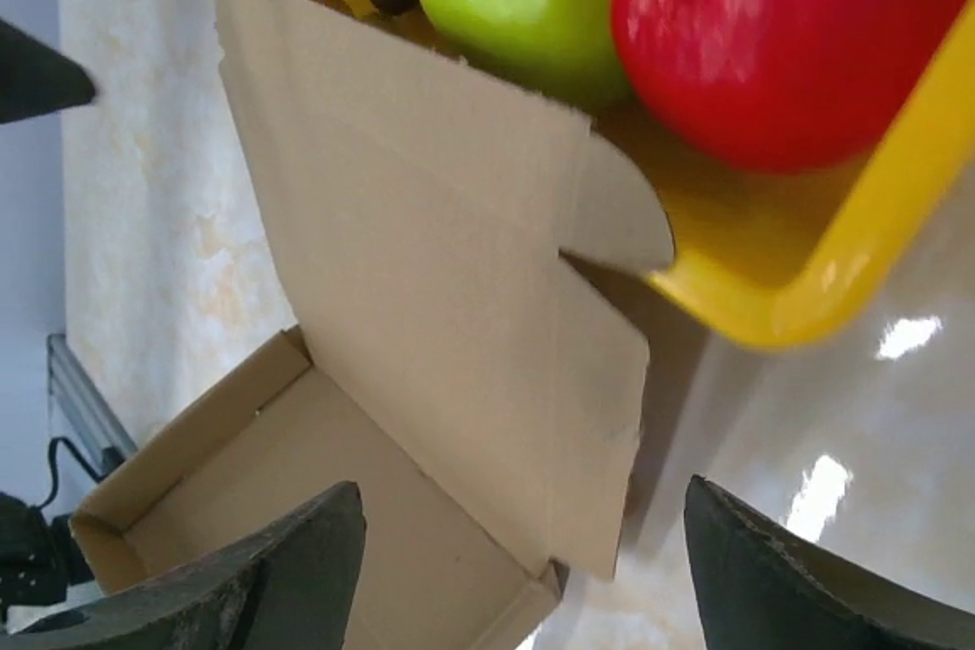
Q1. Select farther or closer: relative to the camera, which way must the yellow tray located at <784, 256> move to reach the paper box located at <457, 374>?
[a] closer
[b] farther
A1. b

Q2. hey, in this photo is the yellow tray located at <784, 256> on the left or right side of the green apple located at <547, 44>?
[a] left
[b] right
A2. b

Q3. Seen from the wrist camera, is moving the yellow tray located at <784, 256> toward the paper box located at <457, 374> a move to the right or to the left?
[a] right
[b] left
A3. b

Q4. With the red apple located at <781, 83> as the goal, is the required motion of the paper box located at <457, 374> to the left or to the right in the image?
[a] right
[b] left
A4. a

